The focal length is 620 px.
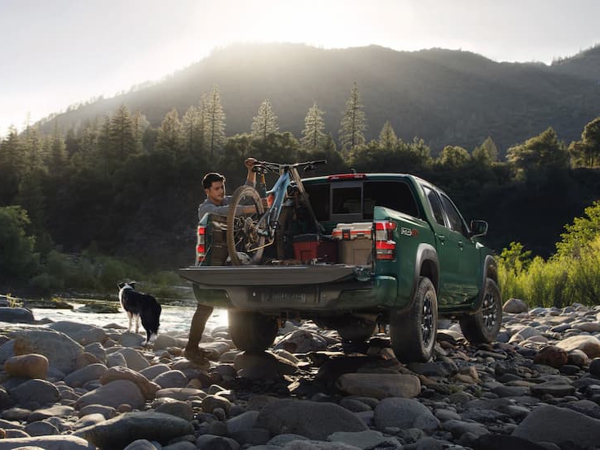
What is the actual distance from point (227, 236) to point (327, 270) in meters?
1.29

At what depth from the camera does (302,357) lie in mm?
8277

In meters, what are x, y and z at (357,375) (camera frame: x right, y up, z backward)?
(0.54, -1.43, -5.99)

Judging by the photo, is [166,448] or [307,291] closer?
[166,448]

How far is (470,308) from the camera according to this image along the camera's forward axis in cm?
839

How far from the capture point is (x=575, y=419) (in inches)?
175

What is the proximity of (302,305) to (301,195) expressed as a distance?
5.77 ft

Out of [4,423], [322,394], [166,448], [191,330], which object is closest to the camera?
[166,448]

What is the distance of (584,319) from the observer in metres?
12.3

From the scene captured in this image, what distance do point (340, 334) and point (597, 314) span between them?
7.44m

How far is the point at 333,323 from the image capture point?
6.97 metres

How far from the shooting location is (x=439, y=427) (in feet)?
15.8

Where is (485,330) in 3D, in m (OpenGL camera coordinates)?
(2.68, -1.52, -9.16)

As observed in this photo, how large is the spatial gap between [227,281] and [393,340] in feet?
5.79

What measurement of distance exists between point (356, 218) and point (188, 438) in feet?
12.0

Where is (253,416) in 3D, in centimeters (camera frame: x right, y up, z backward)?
(-37, -149, -487)

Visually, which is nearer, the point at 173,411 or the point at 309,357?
the point at 173,411

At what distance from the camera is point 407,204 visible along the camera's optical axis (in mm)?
7166

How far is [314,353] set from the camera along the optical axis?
823 centimetres

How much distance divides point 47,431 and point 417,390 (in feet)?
10.6

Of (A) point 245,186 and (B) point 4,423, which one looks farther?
(A) point 245,186

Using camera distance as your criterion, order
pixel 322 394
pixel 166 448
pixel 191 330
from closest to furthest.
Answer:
pixel 166 448 < pixel 322 394 < pixel 191 330

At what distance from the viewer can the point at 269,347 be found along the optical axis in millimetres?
7768
